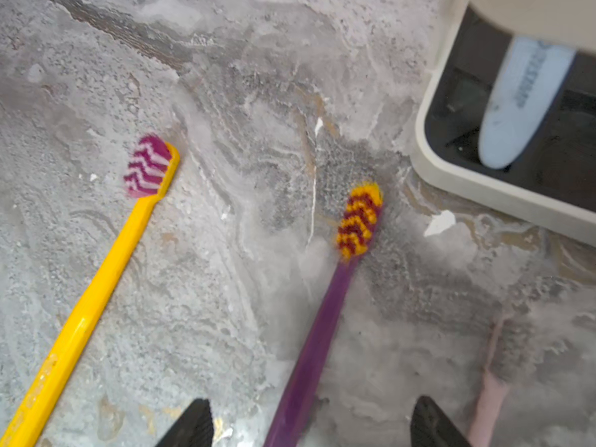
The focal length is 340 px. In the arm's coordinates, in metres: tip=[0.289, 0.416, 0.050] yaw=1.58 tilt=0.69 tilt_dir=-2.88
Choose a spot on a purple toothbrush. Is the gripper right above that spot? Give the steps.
Purple toothbrush: pixel (314, 342)
Going straight down, the gripper lands at: (335, 388)
Offset right in the image ≈ -0.007 m
Offset up in the image ≈ 0.016 m
Image right, in the arm's axes = (cos(yaw), sin(yaw)) = (cos(1.58), sin(1.58)) = (-0.009, 1.000)
Image up, in the arm's axes = (-sin(yaw), cos(yaw)) = (-1.000, -0.009)
Move = offset right × image right + offset up × image up = -0.007 × (-0.009, 1.000) + 0.016 × (-1.000, -0.009) = (-0.016, -0.007) m
Target = tip + move = (0.289, 0.416) + (-0.016, -0.007) = (0.273, 0.409) m
Length of the move = √((-0.016)² + (-0.007)²) = 0.017 m
Lined up (within 0.02 m)? 0.017 < 0.02, so yes
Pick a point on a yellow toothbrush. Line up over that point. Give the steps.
Yellow toothbrush: pixel (75, 330)
Going straight down, the gripper lands at: (335, 388)
Offset right in the image ≈ -0.110 m
Offset up in the image ≈ 0.018 m
Image right, in the arm's axes = (cos(yaw), sin(yaw)) = (cos(1.58), sin(1.58)) = (-0.009, 1.000)
Image up, in the arm's axes = (-sin(yaw), cos(yaw)) = (-1.000, -0.009)
Move = offset right × image right + offset up × image up = -0.110 × (-0.009, 1.000) + 0.018 × (-1.000, -0.009) = (-0.017, -0.110) m
Target = tip + move = (0.289, 0.416) + (-0.017, -0.110) = (0.272, 0.306) m
Length of the move = √((-0.017)² + (-0.110)²) = 0.111 m
Already lined up (within 0.02 m)? 0.111 ≥ 0.02, so no
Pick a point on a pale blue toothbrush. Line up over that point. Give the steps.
Pale blue toothbrush: pixel (522, 101)
Going straight down, the gripper lands at: (335, 388)
Offset right in the image ≈ 0.061 m
Offset up in the image ≈ 0.082 m
Image right, in the arm's axes = (cos(yaw), sin(yaw)) = (cos(1.58), sin(1.58)) = (-0.009, 1.000)
Image up, in the arm's axes = (-sin(yaw), cos(yaw)) = (-1.000, -0.009)
Move = offset right × image right + offset up × image up = 0.061 × (-0.009, 1.000) + 0.082 × (-1.000, -0.009) = (-0.083, 0.060) m
Target = tip + move = (0.289, 0.416) + (-0.083, 0.060) = (0.206, 0.476) m
Length of the move = √((-0.083)² + 0.060²) = 0.102 m
Already lined up (within 0.02 m)? 0.102 ≥ 0.02, so no
